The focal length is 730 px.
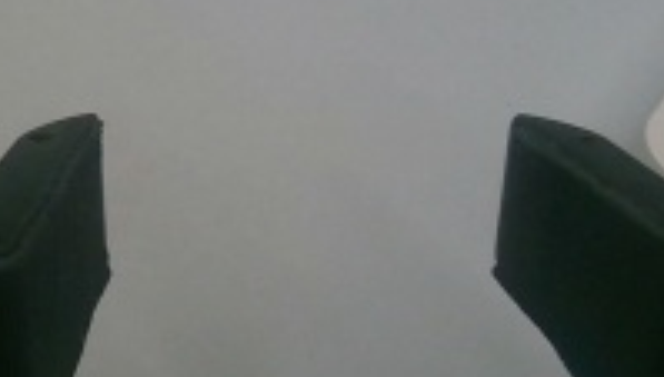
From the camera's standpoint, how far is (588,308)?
0.286 feet

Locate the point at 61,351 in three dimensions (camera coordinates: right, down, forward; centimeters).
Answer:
(-2.9, 1.8, 7.7)

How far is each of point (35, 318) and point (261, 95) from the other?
0.542ft

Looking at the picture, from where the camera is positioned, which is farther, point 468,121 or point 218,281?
point 468,121

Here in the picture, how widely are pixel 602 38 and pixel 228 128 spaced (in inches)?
5.17

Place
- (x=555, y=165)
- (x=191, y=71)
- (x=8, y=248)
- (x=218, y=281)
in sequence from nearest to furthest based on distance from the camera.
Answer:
1. (x=8, y=248)
2. (x=555, y=165)
3. (x=218, y=281)
4. (x=191, y=71)

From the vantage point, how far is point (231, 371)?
0.176 m

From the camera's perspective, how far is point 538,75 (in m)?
0.244

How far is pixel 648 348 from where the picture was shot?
0.079 m

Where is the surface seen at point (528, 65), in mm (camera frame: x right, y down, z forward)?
(63, -41, 246)

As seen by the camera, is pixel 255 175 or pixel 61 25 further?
pixel 61 25

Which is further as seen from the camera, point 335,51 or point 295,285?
point 335,51

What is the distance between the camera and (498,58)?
247 mm

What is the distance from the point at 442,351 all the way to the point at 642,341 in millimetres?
109

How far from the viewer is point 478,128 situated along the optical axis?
0.229m

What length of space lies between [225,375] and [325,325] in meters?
0.028

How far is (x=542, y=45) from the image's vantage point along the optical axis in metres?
0.252

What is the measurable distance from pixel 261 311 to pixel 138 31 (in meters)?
0.111

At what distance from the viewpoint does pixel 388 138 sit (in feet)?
0.732

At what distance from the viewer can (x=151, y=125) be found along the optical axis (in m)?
0.217

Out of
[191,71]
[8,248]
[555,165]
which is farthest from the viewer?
[191,71]

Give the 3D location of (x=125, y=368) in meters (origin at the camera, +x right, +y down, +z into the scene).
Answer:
(-0.050, 0.043, 0.173)
